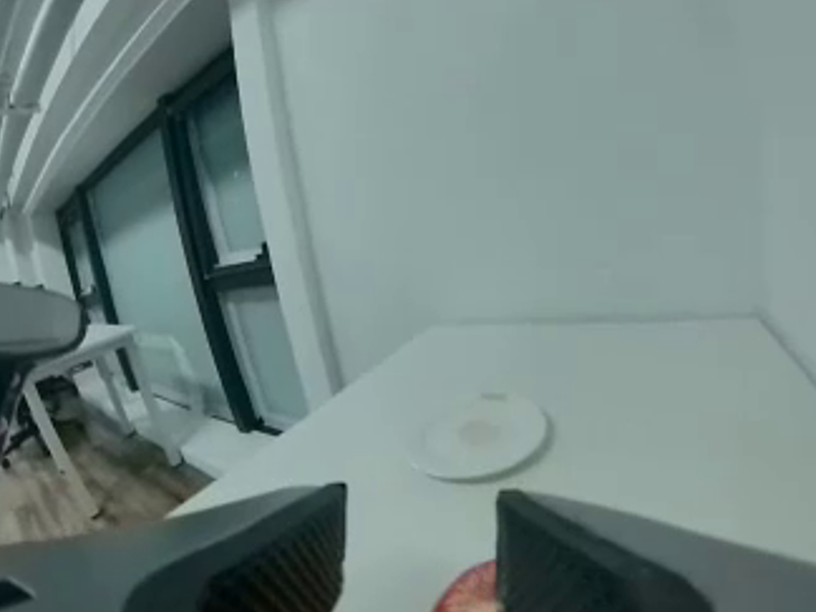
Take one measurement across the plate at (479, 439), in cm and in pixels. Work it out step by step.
True size ≈ 14.5 cm
Edges: (406, 438), (547, 438)
Size in pixels = 547 − 406 = 141 px
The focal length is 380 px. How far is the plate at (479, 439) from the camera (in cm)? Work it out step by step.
Distance from the camera = focal length × true size / size in pixels = 380 × 14.5 / 141 = 39.1 cm
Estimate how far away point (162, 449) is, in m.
1.869
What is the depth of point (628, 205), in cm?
55.4
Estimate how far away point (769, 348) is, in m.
0.391
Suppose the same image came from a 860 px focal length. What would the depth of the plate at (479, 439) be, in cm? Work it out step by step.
Distance from the camera = focal length × true size / size in pixels = 860 × 14.5 / 141 = 88.4 cm
